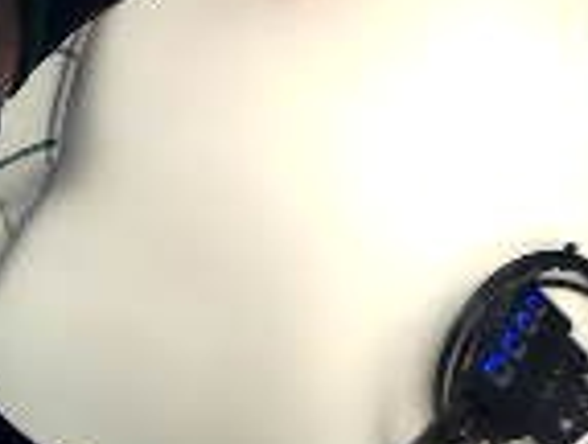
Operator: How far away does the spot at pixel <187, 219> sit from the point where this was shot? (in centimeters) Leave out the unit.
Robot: 17.0
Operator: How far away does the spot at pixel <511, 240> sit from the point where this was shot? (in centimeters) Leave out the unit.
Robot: 15.5
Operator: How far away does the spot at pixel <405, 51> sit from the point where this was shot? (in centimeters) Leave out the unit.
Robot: 17.0
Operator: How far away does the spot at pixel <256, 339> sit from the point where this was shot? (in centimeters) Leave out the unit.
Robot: 16.3
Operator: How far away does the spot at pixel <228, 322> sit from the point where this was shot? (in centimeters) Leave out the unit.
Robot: 16.5
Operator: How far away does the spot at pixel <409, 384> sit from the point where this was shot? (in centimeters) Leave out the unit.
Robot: 15.4
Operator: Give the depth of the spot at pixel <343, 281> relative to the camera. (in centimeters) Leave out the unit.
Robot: 16.2
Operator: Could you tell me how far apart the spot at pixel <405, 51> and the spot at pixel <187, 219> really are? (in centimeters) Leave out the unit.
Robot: 15.5
